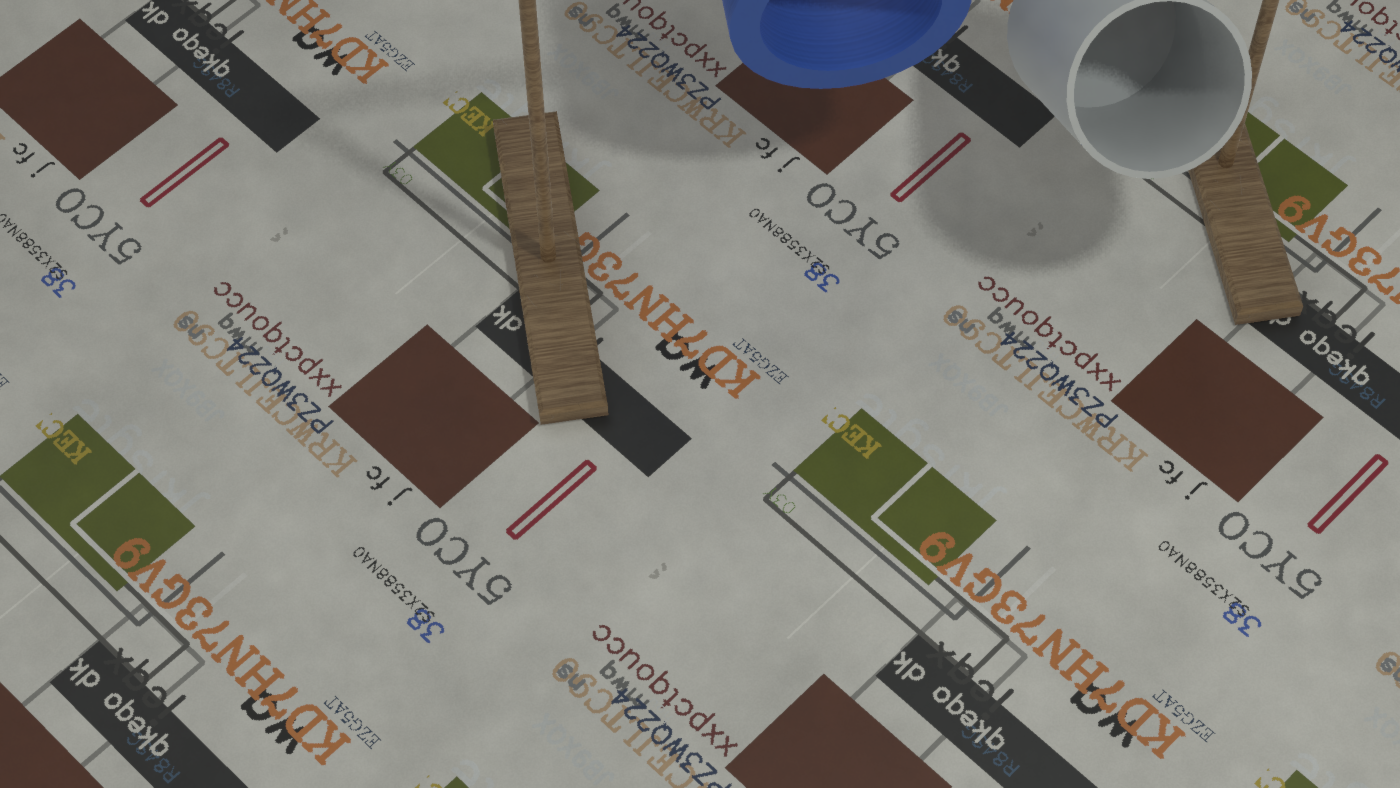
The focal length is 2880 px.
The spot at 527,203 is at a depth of 1.31 m.
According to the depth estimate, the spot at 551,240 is 1.28 m from the camera.
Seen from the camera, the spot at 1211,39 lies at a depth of 1.20 m.
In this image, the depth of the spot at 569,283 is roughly 1.29 m.
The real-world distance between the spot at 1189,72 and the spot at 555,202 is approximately 0.29 m.
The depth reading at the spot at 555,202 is 1.31 m.
